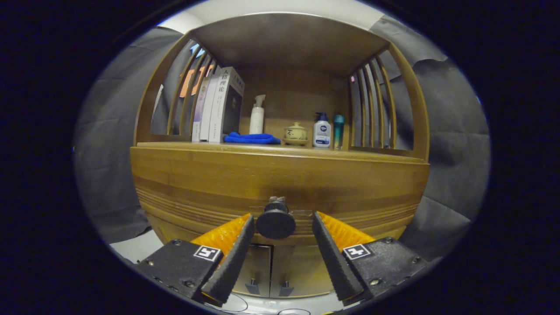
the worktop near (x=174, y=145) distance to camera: 14.9 centimetres
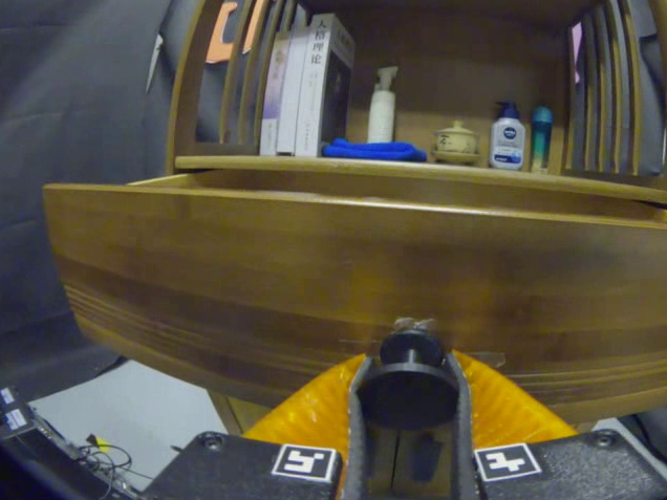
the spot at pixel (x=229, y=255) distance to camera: 14.6 centimetres
